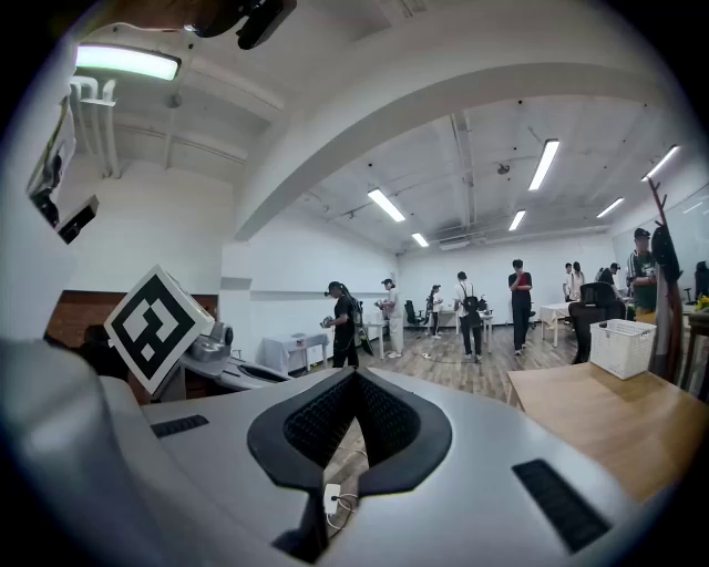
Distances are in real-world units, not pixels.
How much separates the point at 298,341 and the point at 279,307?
68.3cm

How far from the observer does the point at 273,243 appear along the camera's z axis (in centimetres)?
232.4

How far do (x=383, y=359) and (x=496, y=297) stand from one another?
4.038 m

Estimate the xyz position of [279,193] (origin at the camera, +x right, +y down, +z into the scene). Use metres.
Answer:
(-0.602, -0.709, 1.116)

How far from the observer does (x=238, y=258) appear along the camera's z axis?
1.759 metres

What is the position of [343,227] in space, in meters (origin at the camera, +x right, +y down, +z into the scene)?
(-0.317, -1.322, 3.680)

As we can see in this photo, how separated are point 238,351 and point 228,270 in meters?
0.994

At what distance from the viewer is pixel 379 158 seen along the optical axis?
7.182 feet

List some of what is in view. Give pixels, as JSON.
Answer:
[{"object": "power strip", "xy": [330, 497]}]

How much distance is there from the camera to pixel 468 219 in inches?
153.85

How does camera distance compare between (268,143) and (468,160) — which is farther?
(468,160)

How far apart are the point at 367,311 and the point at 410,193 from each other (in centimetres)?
297.5

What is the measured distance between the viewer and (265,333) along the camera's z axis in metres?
2.213

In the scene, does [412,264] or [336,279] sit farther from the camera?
[412,264]

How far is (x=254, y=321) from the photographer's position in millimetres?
2090

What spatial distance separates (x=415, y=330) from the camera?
5355 mm

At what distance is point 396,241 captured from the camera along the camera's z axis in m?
5.274

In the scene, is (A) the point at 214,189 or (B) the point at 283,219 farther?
(B) the point at 283,219
